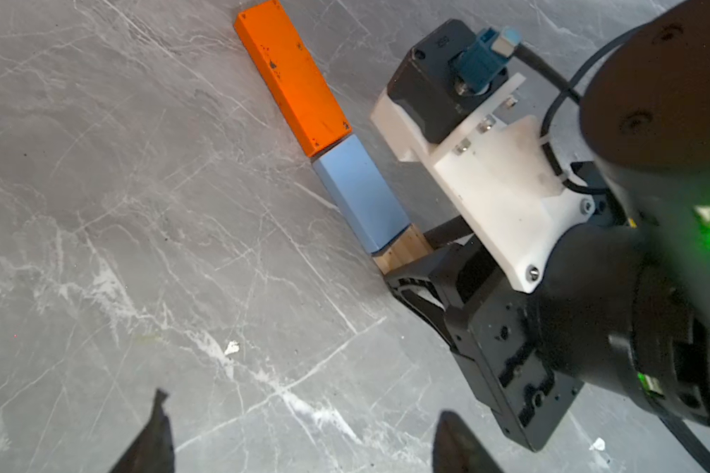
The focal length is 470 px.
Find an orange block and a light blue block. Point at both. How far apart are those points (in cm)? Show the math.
Orange block: at (311, 109), depth: about 27.8 cm
Light blue block: at (376, 218), depth: about 27.4 cm
Offset across the image: about 7.0 cm
Depth offset = 27.8 - 27.4 = 0.4 cm
Distance = sqrt(offset across the image^2 + depth offset^2) = sqrt(7.0^2 + 0.4^2) = 7.0 cm
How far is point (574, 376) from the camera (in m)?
0.191
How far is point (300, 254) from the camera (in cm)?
26.9
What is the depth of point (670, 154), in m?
0.109
